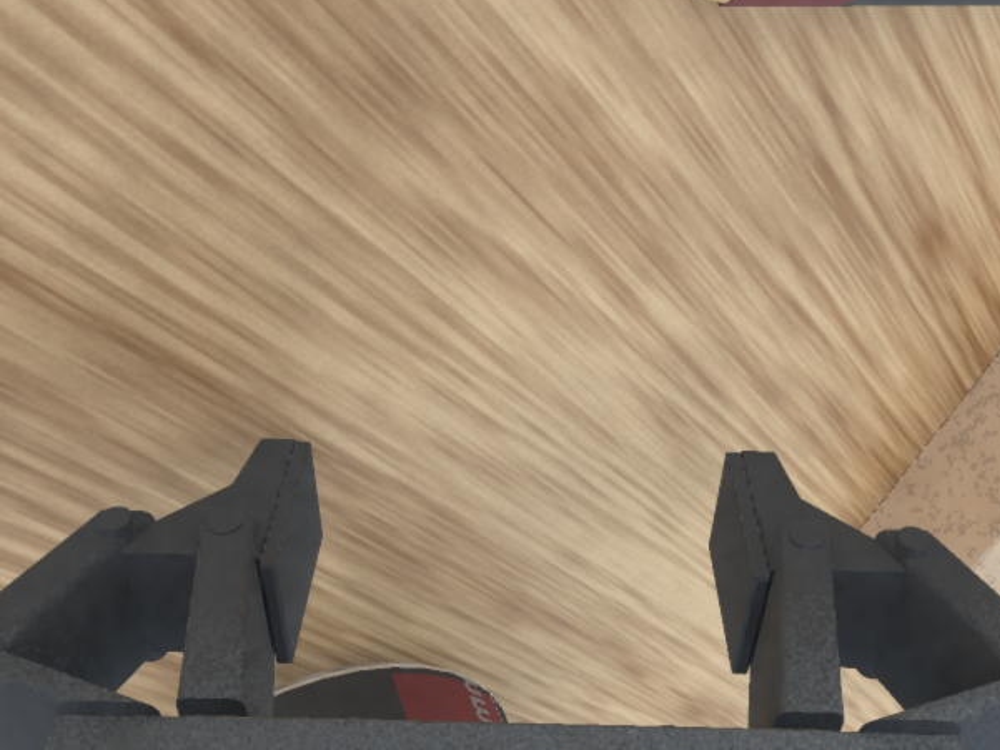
Looking at the image, how far left or right of the fingertips is the point at (137, 37)? I need it in meters. Answer in a sentence.
The sideways correction needed to align the end effector with the point at (137, 37) is 0.05 meters to the left.
Check whether the point at (977, 108) sits less than 0.2 meters away from the jaw tips.
yes
